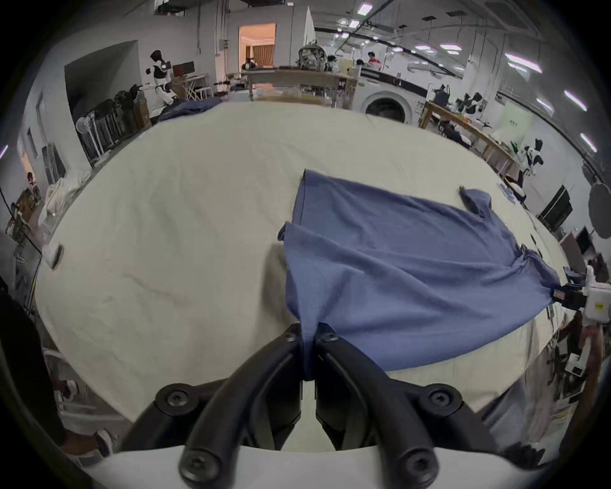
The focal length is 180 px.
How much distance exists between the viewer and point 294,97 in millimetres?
1417

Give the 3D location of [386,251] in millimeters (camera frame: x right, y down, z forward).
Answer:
(103, 8, 216)

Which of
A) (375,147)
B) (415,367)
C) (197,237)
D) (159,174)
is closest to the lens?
(415,367)

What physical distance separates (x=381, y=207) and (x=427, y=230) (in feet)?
0.289

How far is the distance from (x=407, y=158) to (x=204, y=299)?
610 mm

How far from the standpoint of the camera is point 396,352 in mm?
148

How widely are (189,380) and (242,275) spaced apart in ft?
0.453

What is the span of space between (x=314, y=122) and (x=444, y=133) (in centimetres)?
461.1

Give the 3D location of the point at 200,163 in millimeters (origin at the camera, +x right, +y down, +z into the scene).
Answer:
(-229, -179, 328)

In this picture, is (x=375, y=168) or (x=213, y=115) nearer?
(x=375, y=168)

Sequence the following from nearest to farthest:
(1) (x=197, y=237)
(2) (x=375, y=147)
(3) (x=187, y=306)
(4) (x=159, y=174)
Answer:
(3) (x=187, y=306), (1) (x=197, y=237), (4) (x=159, y=174), (2) (x=375, y=147)

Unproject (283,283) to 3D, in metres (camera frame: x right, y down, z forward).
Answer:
(-0.026, 0.045, 0.206)

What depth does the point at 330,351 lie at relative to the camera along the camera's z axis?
0.275 ft

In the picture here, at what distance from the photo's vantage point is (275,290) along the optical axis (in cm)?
20.0

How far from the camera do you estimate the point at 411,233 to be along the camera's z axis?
245 millimetres

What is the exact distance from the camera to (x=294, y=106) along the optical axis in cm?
68.5

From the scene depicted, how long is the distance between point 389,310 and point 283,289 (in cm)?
11.9

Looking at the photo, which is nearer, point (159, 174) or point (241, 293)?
point (241, 293)

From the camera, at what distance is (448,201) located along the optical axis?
356mm

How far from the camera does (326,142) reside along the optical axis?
0.434 metres

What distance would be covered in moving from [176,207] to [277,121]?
1.487ft

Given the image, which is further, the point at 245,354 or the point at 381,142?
the point at 381,142

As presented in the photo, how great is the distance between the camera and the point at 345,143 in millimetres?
446
